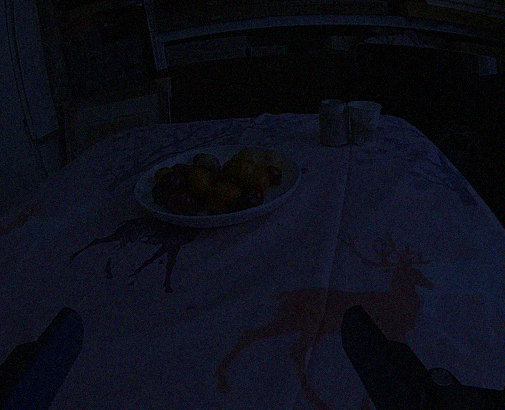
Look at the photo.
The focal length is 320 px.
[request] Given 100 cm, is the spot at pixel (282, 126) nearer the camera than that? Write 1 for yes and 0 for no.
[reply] 1
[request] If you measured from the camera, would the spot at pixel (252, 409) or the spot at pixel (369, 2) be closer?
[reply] The spot at pixel (252, 409)
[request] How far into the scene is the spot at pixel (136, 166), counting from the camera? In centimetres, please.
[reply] 66.3 cm
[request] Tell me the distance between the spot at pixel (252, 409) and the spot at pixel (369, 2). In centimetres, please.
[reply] 149.8 cm
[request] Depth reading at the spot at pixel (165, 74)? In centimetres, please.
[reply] 143.8 cm
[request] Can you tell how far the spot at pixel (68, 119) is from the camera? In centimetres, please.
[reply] 152.8 cm
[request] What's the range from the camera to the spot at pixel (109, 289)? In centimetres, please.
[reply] 33.0 cm
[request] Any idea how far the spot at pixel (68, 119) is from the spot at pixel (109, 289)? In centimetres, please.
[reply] 157.5 cm
